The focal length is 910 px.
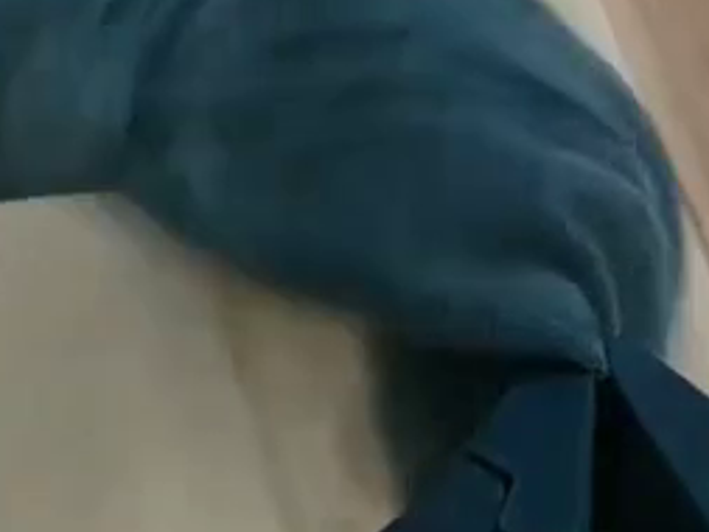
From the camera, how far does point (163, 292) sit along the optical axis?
297 millimetres

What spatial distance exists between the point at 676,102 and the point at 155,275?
170 millimetres

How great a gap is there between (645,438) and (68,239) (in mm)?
261

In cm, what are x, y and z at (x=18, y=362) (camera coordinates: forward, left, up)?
(30.5, 10.2, -2.9)

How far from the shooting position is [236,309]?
0.29 meters

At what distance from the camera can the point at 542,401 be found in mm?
83

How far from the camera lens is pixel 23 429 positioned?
11.75 inches

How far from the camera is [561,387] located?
0.09 metres

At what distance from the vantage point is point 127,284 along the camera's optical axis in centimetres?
30.1

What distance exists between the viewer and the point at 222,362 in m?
0.29

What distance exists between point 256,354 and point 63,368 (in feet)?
0.20

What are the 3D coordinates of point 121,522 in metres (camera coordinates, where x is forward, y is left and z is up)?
(0.283, 0.065, -0.074)

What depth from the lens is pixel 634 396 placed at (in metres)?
0.08

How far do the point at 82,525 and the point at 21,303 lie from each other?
0.07 metres

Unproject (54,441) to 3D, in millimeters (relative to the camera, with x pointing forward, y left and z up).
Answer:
(295, 88, -52)

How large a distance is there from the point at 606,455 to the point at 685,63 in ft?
0.69

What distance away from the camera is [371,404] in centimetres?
27.0
